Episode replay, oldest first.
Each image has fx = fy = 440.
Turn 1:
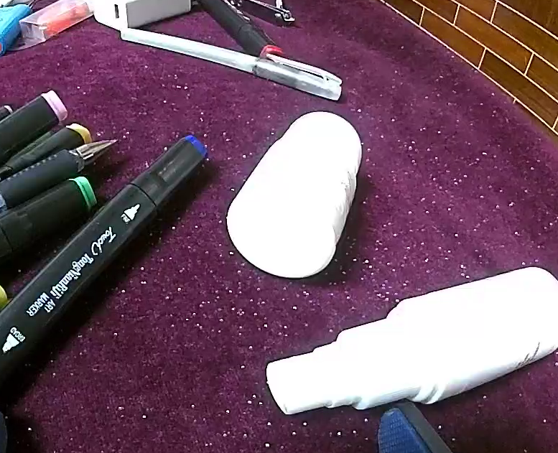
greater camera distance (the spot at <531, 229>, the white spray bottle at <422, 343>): the spot at <531, 229>
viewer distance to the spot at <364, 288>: 0.144 m
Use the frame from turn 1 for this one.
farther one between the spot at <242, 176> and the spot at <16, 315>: the spot at <242, 176>
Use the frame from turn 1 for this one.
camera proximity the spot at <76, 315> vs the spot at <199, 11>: the spot at <76, 315>
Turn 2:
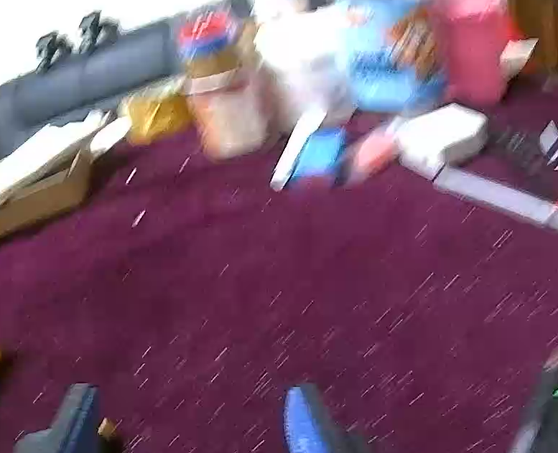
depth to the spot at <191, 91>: 0.418 m
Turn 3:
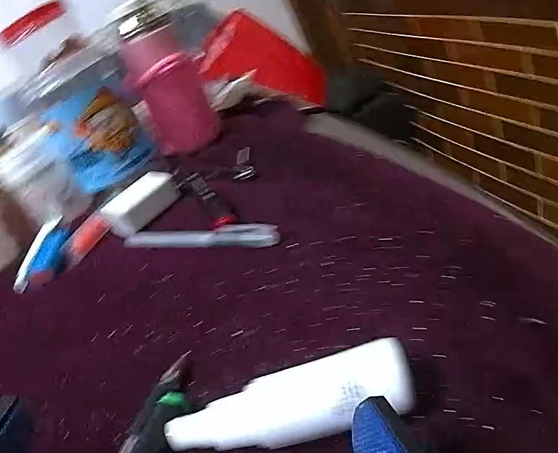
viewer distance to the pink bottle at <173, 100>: 0.442 m
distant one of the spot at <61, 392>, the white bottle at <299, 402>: the spot at <61, 392>
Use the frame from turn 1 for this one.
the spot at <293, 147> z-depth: 0.141 m
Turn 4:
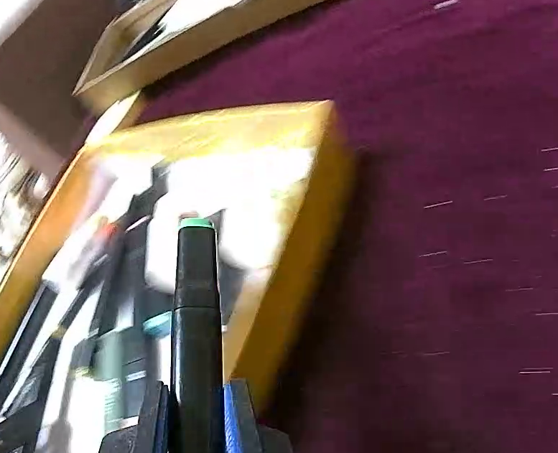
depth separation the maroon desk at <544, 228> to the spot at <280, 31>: 0.203 m
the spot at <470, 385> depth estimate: 0.155 m
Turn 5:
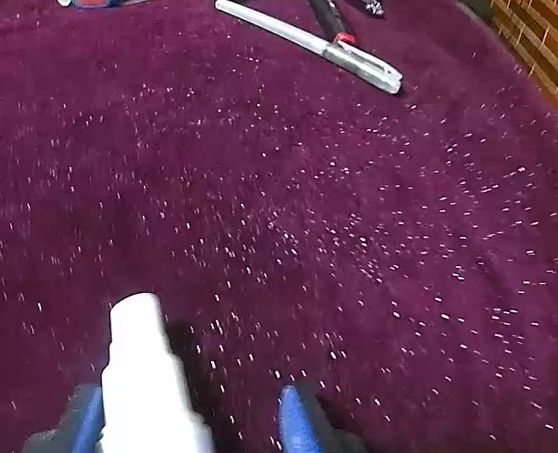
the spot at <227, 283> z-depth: 0.148 m
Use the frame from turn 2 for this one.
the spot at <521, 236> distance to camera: 0.253 m
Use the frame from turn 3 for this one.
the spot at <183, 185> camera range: 0.387 m
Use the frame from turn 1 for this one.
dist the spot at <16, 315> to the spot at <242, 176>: 0.100 m
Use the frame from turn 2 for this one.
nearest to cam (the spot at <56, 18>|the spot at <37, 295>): the spot at <37, 295>
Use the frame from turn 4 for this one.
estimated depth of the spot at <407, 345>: 0.178 m
